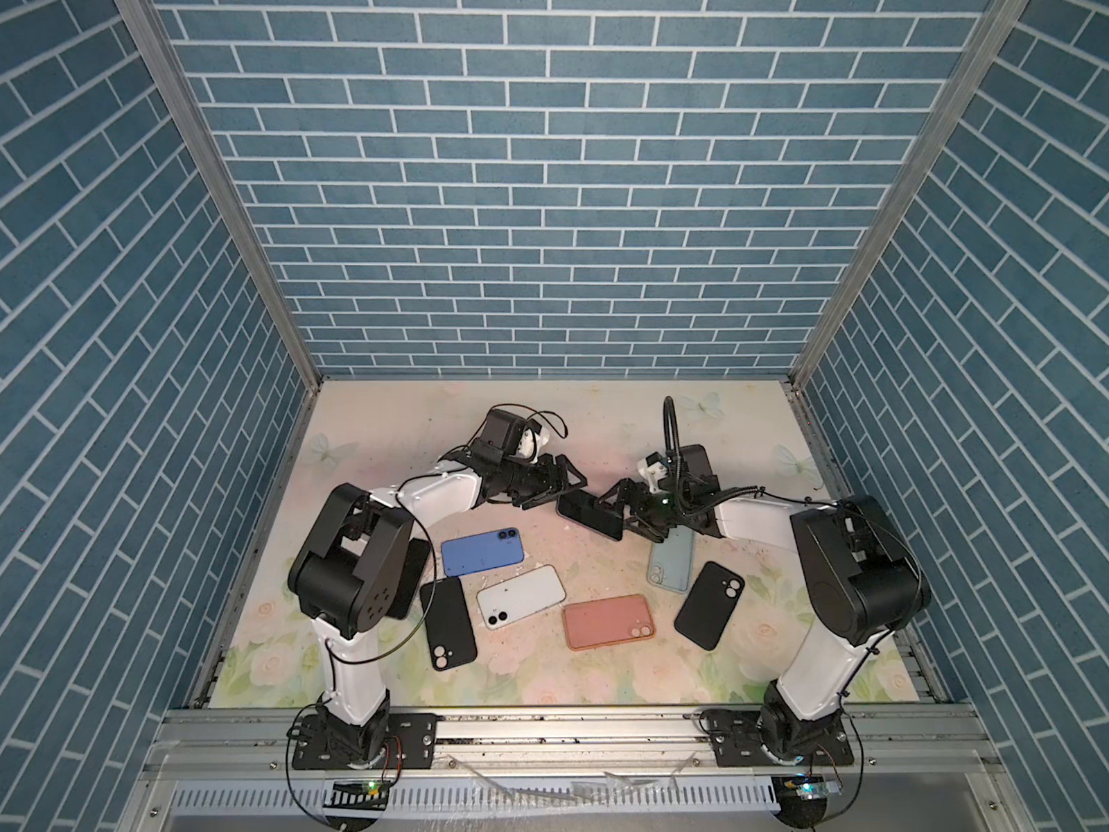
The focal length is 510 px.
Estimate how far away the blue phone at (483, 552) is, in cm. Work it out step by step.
True span ~ 15.4 cm
Edges: (442, 560), (524, 543)
Span in pixels = sqrt((524 - 442)**2 + (560 - 543)**2) = 84 px
Distance = focal length * true span / span in pixels = 510 * 15.4 / 84 = 93.5 cm
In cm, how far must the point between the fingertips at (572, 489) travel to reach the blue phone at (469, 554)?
23.0
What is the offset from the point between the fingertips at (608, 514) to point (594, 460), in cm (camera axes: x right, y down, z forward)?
-1.3, -9.3, 12.7
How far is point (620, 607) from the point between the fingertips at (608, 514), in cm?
16.6
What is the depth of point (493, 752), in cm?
74.5
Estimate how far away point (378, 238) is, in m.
0.99
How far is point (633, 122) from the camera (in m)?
0.83
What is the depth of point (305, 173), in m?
0.90
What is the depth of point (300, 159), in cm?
87.5
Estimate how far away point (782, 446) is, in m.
1.12
